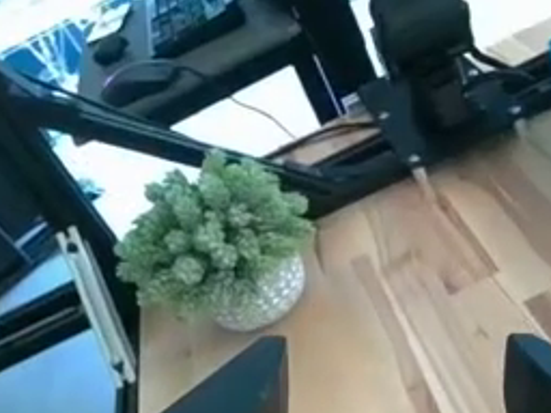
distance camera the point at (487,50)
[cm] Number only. 83.8
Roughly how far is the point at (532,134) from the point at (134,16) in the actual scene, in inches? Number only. 34.5
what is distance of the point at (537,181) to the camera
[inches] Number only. 23.5
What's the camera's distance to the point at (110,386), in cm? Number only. 65.5
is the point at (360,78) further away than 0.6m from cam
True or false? true
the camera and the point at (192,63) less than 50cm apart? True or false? false
